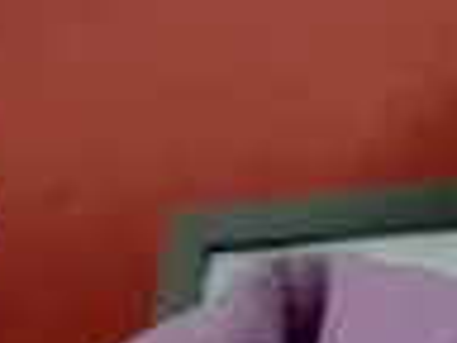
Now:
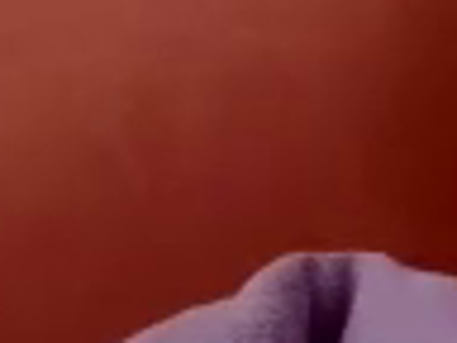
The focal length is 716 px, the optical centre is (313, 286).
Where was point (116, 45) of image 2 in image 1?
out of view
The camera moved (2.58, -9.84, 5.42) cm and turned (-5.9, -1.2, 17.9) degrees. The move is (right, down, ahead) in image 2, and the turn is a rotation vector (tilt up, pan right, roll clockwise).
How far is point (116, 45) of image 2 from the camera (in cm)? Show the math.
In image 1: out of view, so can't triangulate
Depth ≈ 23.4 cm
